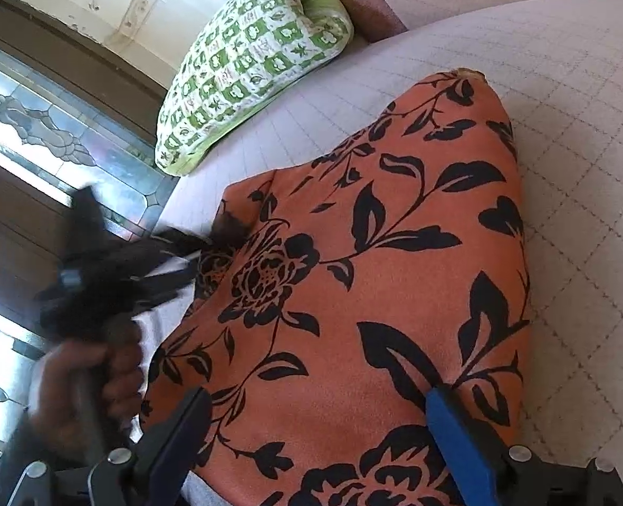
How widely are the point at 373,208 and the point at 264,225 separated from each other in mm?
93

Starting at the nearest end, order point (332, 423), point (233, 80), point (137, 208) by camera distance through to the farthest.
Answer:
point (332, 423)
point (233, 80)
point (137, 208)

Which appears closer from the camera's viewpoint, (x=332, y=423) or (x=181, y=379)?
(x=332, y=423)

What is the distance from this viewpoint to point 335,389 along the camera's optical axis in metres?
0.123

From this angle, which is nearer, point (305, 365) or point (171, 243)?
point (305, 365)

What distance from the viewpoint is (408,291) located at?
0.415 feet

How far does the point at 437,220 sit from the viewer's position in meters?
0.137

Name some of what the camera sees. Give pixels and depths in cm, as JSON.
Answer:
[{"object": "green-and-white patterned pillow", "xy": [252, 60], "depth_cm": 47.6}]

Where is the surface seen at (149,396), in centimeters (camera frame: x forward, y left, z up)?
(18.3, 11.1, -9.3)

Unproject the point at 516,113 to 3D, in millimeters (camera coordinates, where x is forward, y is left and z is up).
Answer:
(194, -152, 112)

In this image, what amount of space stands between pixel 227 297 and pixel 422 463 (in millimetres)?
154

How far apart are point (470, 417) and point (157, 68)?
4.515ft

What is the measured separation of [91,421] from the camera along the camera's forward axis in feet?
0.498

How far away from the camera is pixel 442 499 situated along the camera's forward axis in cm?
7.8

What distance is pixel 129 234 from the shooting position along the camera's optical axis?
40.71 inches

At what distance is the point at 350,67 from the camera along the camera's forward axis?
17.70 inches

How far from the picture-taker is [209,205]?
0.476 meters

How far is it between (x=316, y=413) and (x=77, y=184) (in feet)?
3.818
